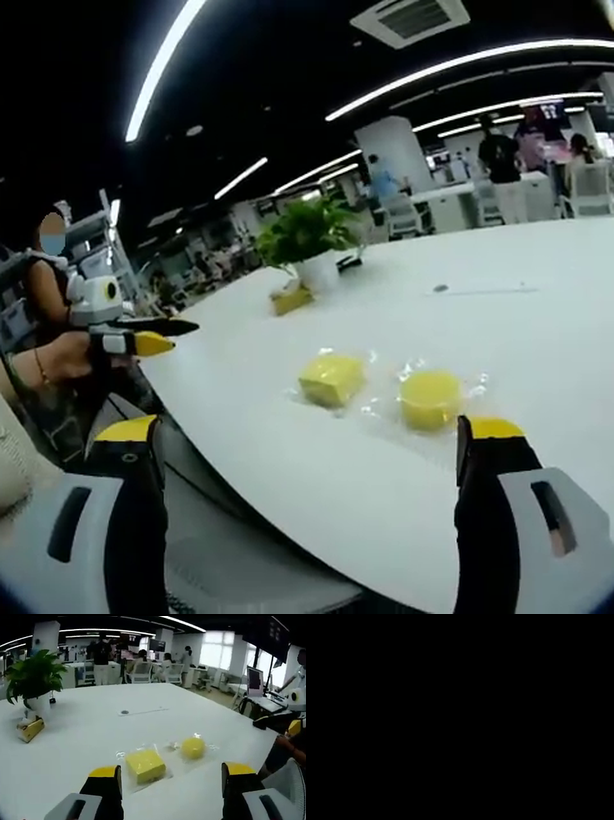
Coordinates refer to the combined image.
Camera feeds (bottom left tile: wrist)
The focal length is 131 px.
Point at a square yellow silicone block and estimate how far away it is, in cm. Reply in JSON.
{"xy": [145, 764], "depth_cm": 29.7}
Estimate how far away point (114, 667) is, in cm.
292.6
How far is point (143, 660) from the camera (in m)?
2.777
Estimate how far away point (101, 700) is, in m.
0.739
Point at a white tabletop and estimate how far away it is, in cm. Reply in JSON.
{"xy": [82, 742], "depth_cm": 36.4}
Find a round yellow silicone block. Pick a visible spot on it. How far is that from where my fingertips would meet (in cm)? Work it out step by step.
Where the fingertips would meet: pixel (168, 755), depth ≈ 12.4 cm
Round yellow silicone block: pixel (192, 748), depth ≈ 39.1 cm
Forward = object depth − fingertip depth = 39.1 − 12.4 = 26.7 cm
Right of the fingertips ≈ 6.9 cm
Down from the fingertips ≈ 8.4 cm
Distance = √(forward² + right² + down²) = √(26.7² + 6.9² + 8.4²) = 28.8 cm
